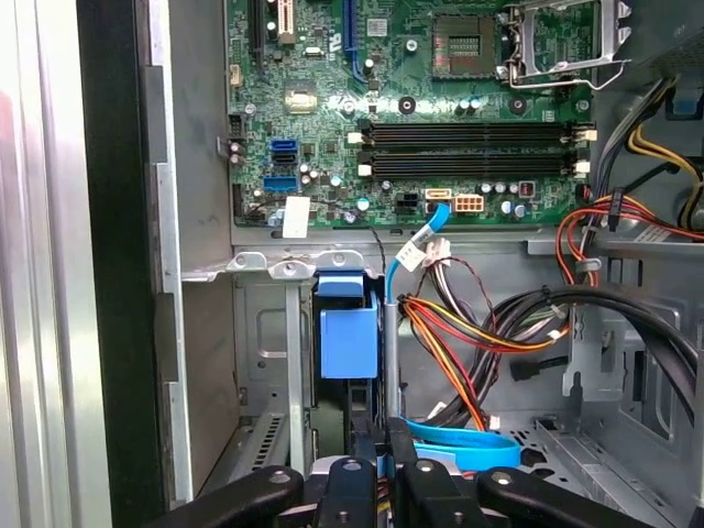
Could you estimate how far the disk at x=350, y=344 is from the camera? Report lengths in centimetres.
~16 centimeters
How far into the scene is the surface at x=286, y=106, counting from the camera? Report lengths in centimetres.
~29 centimeters
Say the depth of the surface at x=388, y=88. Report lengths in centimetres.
~29 centimeters
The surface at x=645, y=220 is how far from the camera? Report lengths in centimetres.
~26 centimeters
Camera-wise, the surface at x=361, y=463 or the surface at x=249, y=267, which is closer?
the surface at x=361, y=463
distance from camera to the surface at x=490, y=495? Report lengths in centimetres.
~10 centimeters
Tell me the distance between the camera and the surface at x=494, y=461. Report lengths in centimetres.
~17 centimeters
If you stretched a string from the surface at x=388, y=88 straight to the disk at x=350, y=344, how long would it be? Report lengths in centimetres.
~20 centimeters
